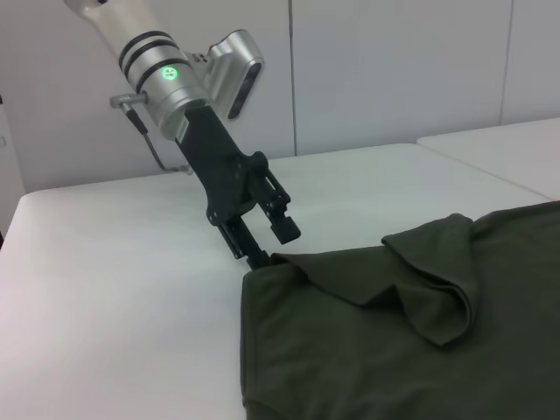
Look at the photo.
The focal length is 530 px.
1. Depth estimate for the pale wall @ (395, 70), please.
I'd say 85.5 cm.
2. Pixel (157, 317) and the pale wall @ (395, 70): distance?
My estimate is 60.5 cm.
3. Which is closer: pixel (327, 259), pixel (264, 313)?
Pixel (264, 313).
